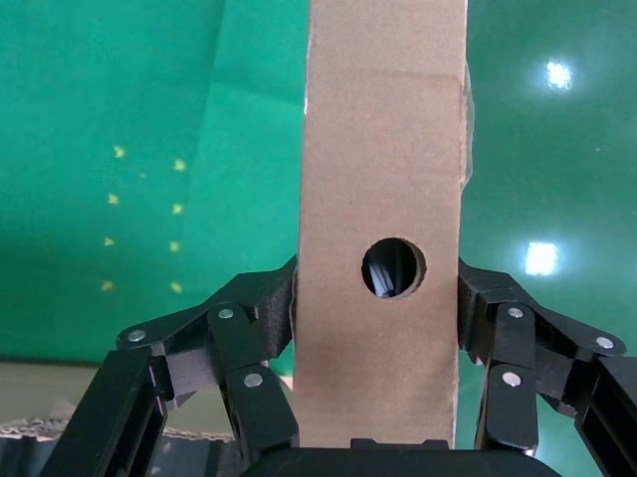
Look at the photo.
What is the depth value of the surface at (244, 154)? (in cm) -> Roughly 58.8 centimetres from the viewpoint.
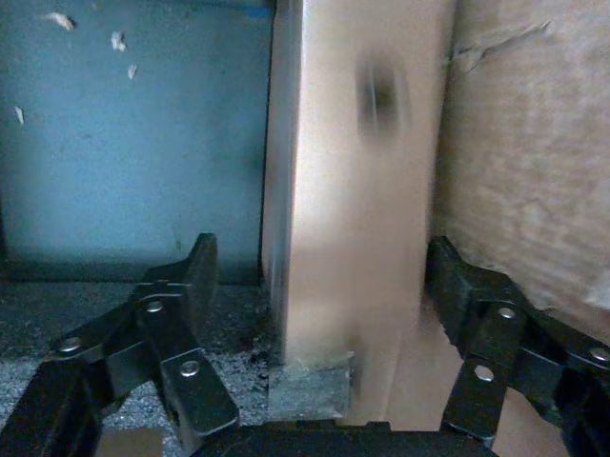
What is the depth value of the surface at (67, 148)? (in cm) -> Roughly 24.5 centimetres from the viewpoint.
